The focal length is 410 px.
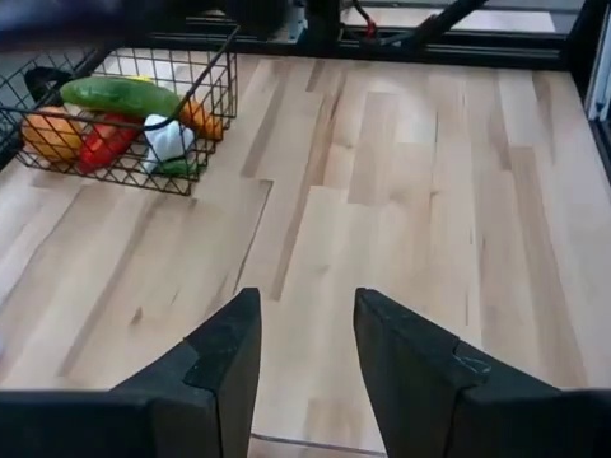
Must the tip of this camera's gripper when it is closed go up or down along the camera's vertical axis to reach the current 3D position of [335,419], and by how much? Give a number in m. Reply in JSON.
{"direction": "down", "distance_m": 0.127}

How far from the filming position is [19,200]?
47.2cm

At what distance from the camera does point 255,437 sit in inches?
12.27

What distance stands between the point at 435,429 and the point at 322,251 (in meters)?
0.355

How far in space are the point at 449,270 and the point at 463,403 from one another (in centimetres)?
36.6

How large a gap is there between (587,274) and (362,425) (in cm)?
25.6

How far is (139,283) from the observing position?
398mm

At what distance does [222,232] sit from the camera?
17.23 inches

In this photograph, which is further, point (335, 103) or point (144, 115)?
point (335, 103)

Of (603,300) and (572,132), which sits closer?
(603,300)

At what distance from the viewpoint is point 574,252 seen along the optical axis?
416 millimetres

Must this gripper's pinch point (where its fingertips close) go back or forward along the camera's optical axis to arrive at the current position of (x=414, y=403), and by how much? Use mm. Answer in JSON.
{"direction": "back", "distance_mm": 38}

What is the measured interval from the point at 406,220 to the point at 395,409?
37.8cm

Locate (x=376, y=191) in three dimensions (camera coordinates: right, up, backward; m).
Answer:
(0.078, 0.042, -0.471)

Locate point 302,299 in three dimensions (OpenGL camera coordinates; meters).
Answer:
(-0.004, -0.066, -0.386)

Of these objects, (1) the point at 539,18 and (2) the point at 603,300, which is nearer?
(2) the point at 603,300

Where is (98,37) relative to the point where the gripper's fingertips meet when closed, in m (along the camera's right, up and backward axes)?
(-0.136, 0.145, -0.148)

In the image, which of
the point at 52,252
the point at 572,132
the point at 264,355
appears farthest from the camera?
the point at 572,132

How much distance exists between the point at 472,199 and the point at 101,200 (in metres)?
0.422

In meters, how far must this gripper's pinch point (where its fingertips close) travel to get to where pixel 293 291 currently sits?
0.285

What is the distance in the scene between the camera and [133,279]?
40.1 centimetres

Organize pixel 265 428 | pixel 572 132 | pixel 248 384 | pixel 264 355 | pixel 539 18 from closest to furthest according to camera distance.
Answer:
pixel 248 384
pixel 265 428
pixel 264 355
pixel 572 132
pixel 539 18

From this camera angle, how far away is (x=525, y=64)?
61.7 centimetres

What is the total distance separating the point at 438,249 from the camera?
1.379 ft

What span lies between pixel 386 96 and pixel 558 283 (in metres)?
0.326

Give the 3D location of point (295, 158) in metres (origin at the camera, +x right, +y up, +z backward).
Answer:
(-0.013, 0.087, -0.510)

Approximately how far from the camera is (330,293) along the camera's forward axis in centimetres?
39.0
